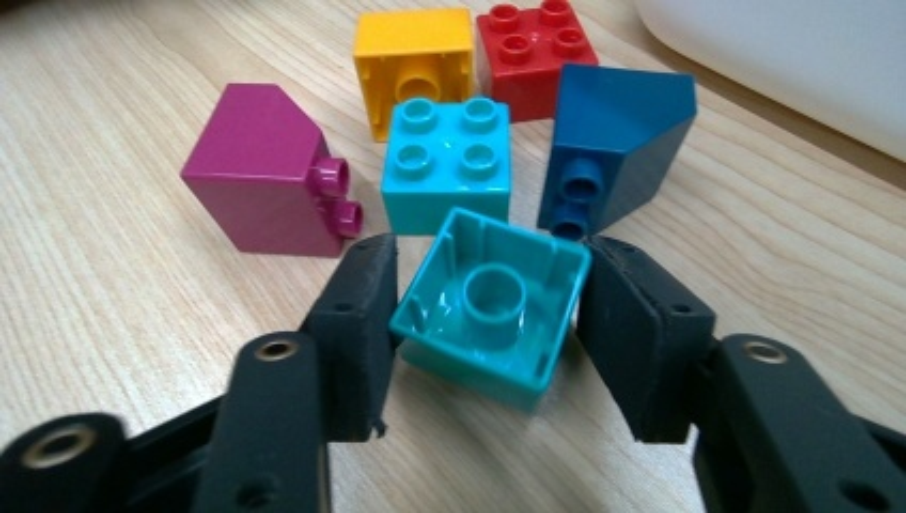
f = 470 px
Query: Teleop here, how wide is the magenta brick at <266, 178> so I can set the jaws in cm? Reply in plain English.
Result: That'd be about 4.4 cm.
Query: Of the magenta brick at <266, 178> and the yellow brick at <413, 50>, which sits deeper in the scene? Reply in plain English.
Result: I'd go with the yellow brick.
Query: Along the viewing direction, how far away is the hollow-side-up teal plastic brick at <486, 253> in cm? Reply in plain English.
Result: 8.8 cm, roughly.
